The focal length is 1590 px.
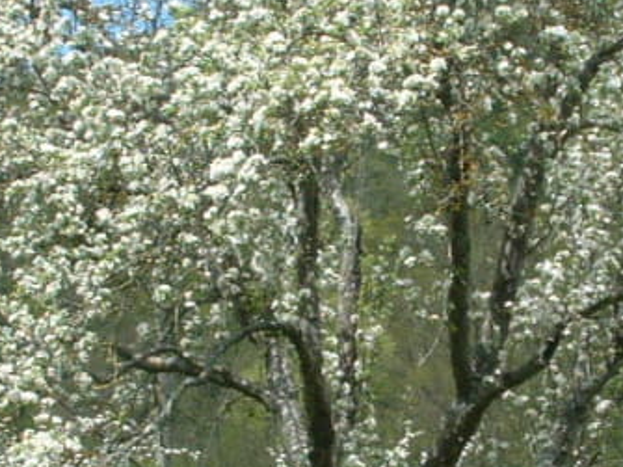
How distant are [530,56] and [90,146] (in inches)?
105

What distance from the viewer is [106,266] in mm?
8915

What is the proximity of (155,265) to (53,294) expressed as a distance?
2.07 ft

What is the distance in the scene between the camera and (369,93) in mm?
8432

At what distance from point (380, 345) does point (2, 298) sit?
458cm

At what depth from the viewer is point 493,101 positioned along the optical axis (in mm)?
9226

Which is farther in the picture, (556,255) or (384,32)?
(556,255)

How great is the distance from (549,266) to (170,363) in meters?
2.55

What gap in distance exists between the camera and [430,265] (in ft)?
35.7

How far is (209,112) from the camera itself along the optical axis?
8.65m

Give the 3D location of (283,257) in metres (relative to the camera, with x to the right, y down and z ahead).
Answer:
(-0.17, 0.15, 9.56)

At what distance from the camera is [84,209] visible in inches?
370

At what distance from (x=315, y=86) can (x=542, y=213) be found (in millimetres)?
2511

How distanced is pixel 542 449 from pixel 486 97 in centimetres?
302

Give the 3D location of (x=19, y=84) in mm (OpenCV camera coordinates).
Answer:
(-1806, -922, 9975)

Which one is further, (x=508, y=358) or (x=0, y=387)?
(x=508, y=358)

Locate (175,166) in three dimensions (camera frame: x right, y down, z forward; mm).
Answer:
(-758, -375, 8958)

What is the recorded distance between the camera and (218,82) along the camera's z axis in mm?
8401

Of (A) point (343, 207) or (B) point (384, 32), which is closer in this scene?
(B) point (384, 32)

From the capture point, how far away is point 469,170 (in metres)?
9.13

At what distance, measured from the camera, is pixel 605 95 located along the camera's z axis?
9716 millimetres
